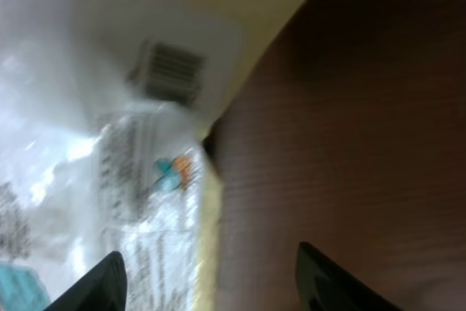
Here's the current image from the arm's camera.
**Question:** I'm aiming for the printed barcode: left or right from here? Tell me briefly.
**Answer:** The answer is left.

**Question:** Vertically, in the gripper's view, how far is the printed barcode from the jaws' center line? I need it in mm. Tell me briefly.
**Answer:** You need 57 millimetres up.

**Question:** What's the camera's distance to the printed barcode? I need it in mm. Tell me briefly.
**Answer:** Looks like 126 millimetres.

